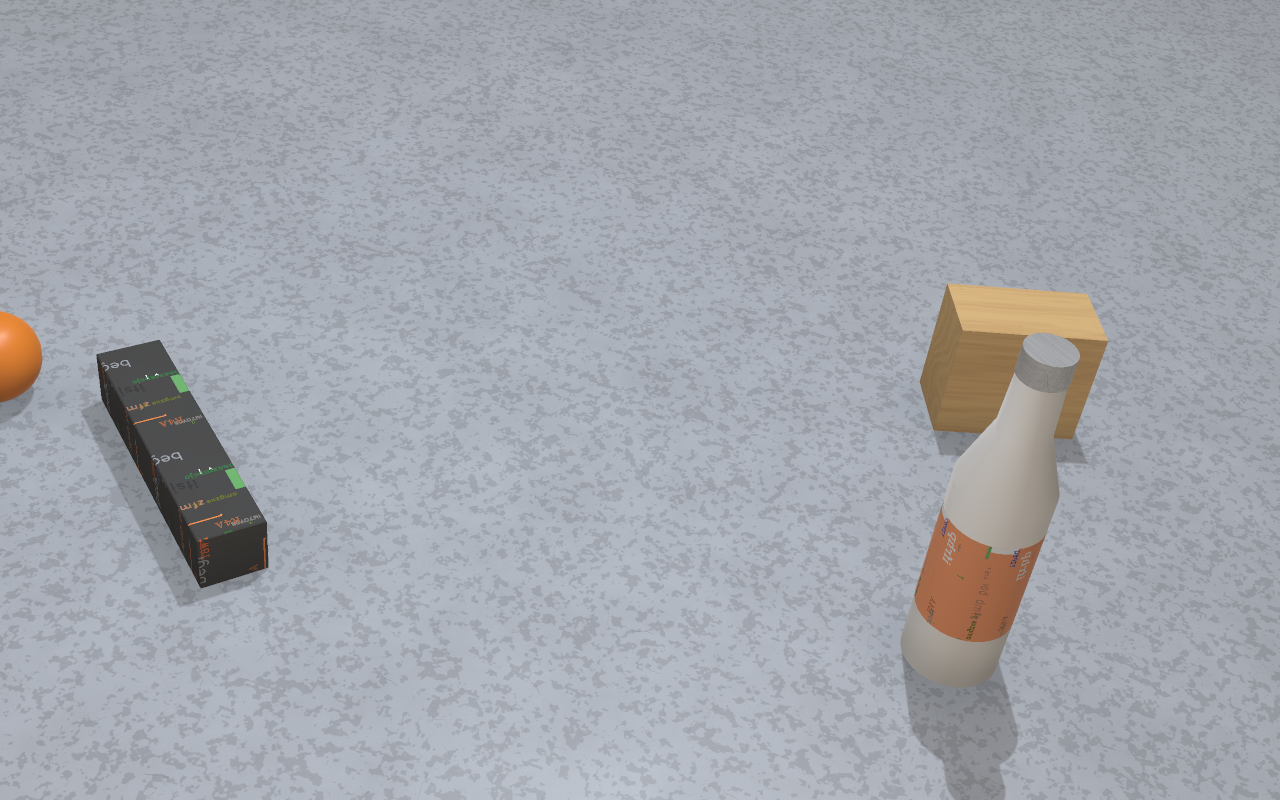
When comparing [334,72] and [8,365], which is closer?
[8,365]

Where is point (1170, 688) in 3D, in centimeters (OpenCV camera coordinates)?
(32.4, 17.6, 97.2)

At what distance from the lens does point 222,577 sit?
0.949 meters

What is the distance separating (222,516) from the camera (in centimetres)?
93.9

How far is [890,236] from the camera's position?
1349mm

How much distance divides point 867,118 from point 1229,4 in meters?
0.596

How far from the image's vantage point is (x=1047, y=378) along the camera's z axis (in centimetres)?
82.7

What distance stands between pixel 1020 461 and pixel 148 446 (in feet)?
1.713

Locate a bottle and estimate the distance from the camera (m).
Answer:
[991,525], 0.874 m

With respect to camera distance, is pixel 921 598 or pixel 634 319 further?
pixel 634 319

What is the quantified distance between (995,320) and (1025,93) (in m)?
0.566

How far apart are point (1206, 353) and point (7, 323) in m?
0.892

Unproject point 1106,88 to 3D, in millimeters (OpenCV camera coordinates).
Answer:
(476, -318, 1623)

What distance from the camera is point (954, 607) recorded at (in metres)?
0.916

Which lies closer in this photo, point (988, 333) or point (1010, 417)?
point (1010, 417)

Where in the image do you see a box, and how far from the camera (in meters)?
(183, 464), 0.970 meters

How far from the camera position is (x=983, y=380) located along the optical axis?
1.119 meters

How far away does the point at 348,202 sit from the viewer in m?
1.294

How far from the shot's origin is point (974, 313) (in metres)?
1.109
